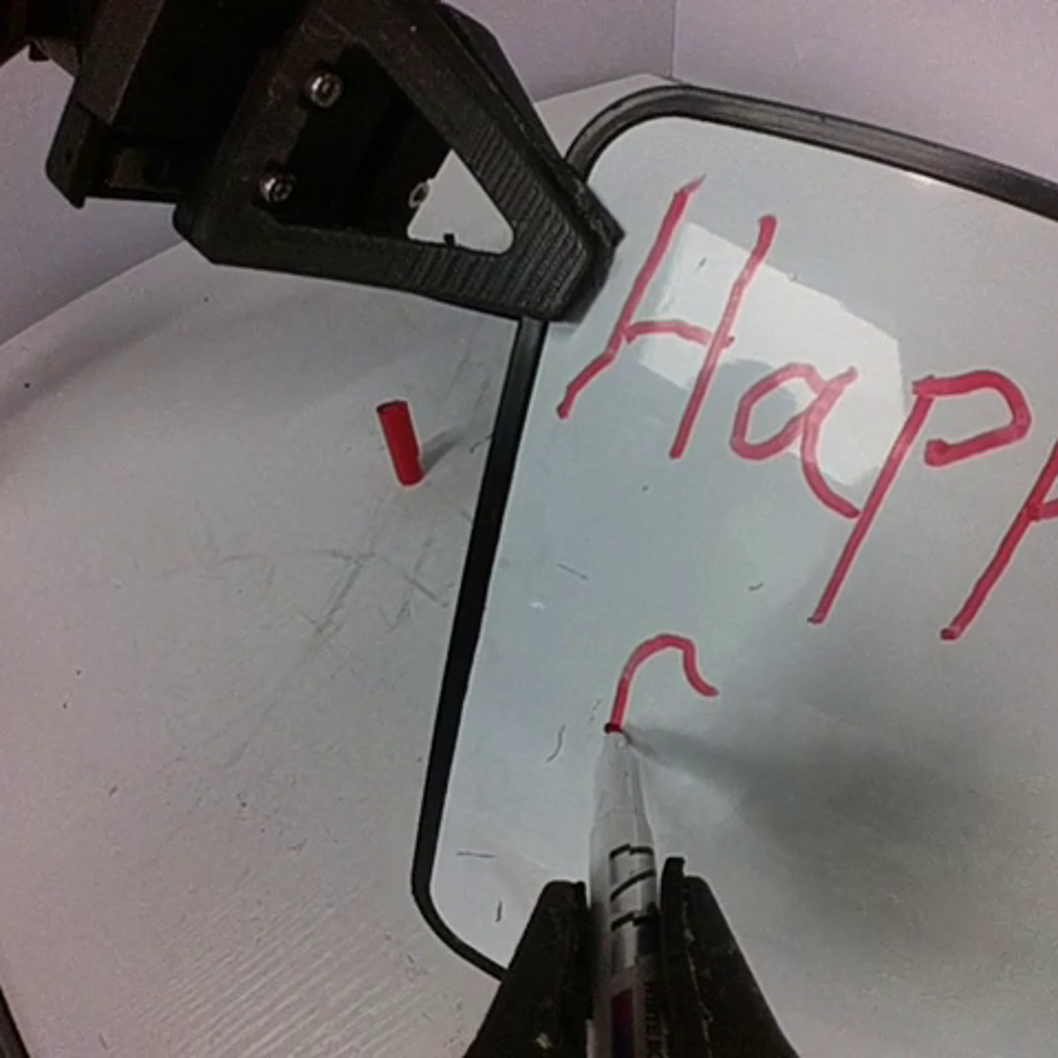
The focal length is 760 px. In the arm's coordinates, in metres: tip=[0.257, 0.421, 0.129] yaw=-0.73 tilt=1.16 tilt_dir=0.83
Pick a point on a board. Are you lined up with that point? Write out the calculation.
Board: at (913, 494)
Spot straight below the gripper: (624, 995)
Gap right in the picture ≈ 0.043 m
Gap up in the picture ≈ 0.055 m
Picture right, in the arm's axes = (cos(yaw), sin(yaw)) = (cos(-0.73), sin(-0.73)) = (0.745, -0.667)
Picture up, in the arm's axes = (-sin(yaw), cos(yaw)) = (0.667, 0.745)
Move = gap right * picture right + gap up * picture up = 0.043 * (0.745, -0.667) + 0.055 * (0.667, 0.745) = (0.069, 0.012) m
Target = tip + move = (0.257, 0.421) + (0.069, 0.012) = (0.326, 0.433) m
Length of the move = sqrt(0.069^2 + 0.012^2) = 0.070 m
Lined up (within 0.02 m)? 0.070 >= 0.02, so no
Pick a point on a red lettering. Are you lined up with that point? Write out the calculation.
Red lettering: at (1041, 508)
Spot straight below the gripper: (624, 995)
Gap right in the picture ≈ 0.062 m
Gap up in the picture ≈ 0.048 m
Picture right, in the arm's axes = (cos(yaw), sin(yaw)) = (cos(-0.73), sin(-0.73)) = (0.745, -0.667)
Picture up, in the arm's axes = (-sin(yaw), cos(yaw)) = (0.667, 0.745)
Move = gap right * picture right + gap up * picture up = 0.062 * (0.745, -0.667) + 0.048 * (0.667, 0.745) = (0.078, -0.006) m
Target = tip + move = (0.257, 0.421) + (0.078, -0.006) = (0.335, 0.415) m
Length of the move = sqrt(0.078^2 + (-0.006)^2) = 0.078 m
Lined up (within 0.02 m)? 0.078 >= 0.02, so no
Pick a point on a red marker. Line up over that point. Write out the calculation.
Red marker: at (395, 417)
Spot straight below the gripper: (624, 995)
Gap right in the picture ≈ -0.089 m
Gap up in the picture ≈ 0.200 m
Picture right, in the arm's axes = (cos(yaw), sin(yaw)) = (cos(-0.73), sin(-0.73)) = (0.745, -0.667)
Picture up, in the arm's axes = (-sin(yaw), cos(yaw)) = (0.667, 0.745)
Move = gap right * picture right + gap up * picture up = -0.089 * (0.745, -0.667) + 0.200 * (0.667, 0.745) = (0.067, 0.208) m
Target = tip + move = (0.257, 0.421) + (0.067, 0.208) = (0.324, 0.629) m
Length of the move = sqrt(0.067^2 + 0.208^2) = 0.219 m
Lined up to begin with (within 0.02 m)? 0.219 >= 0.02, so no
